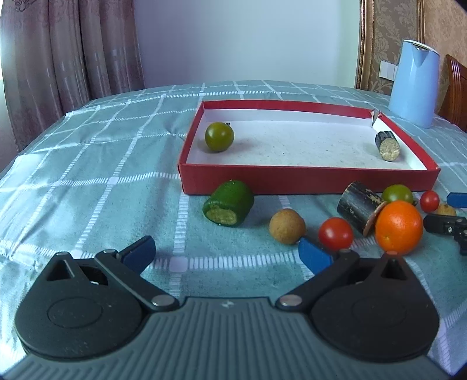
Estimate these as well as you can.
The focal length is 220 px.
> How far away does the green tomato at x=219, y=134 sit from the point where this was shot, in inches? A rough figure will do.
10 inches
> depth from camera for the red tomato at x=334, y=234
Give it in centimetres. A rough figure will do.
14 centimetres
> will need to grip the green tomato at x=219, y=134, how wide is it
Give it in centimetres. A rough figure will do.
3 centimetres
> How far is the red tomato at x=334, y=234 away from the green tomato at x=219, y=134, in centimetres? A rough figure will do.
16 centimetres
